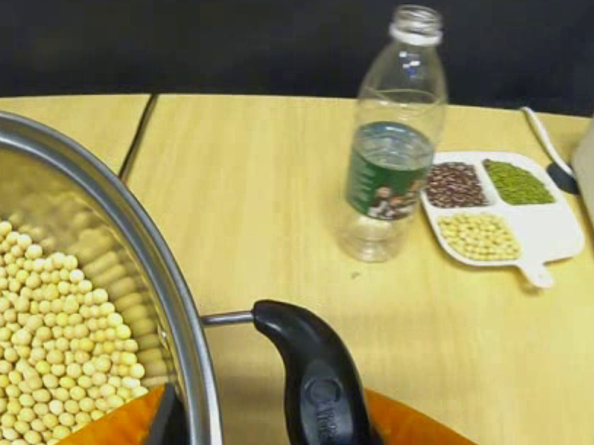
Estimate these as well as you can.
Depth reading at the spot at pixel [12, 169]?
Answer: The spot at pixel [12, 169] sits 6.4 inches from the camera.
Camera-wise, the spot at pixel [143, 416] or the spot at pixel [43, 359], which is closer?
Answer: Comparing how far the spot at pixel [143, 416] and the spot at pixel [43, 359] are from the camera, the nearer is the spot at pixel [143, 416].
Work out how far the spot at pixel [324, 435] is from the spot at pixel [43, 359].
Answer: The spot at pixel [324, 435] and the spot at pixel [43, 359] are 4.6 inches apart.
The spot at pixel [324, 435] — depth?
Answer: The distance from the camera to the spot at pixel [324, 435] is 4.3 inches.
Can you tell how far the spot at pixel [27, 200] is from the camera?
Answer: The distance from the camera to the spot at pixel [27, 200] is 6.9 inches.
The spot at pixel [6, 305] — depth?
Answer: The depth at the spot at pixel [6, 305] is 6.7 inches.
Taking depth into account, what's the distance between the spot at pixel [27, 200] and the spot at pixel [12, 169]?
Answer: The spot at pixel [12, 169] lies at a distance from the spot at pixel [27, 200] of about 0.7 inches.
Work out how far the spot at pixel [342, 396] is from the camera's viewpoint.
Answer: The distance from the camera to the spot at pixel [342, 396] is 4.6 inches.
